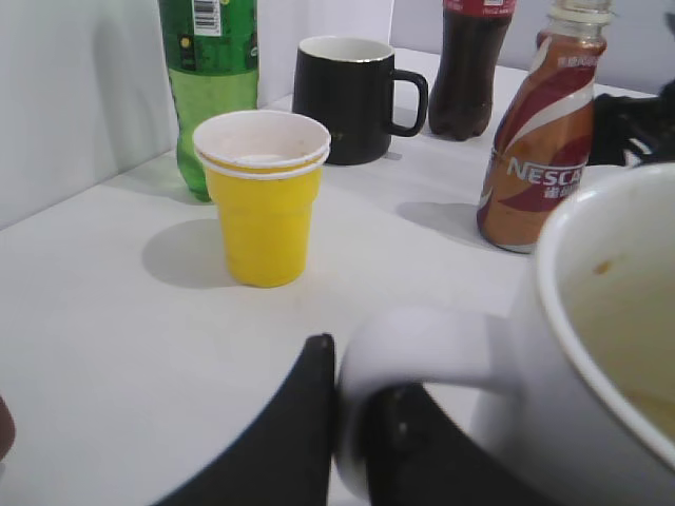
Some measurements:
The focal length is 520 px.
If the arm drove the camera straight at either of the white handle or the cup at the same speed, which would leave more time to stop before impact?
the cup
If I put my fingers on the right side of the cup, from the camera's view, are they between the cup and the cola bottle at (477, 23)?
yes
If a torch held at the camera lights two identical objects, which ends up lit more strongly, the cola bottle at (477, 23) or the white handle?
the white handle
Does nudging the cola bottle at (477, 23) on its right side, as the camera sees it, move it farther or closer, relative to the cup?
closer
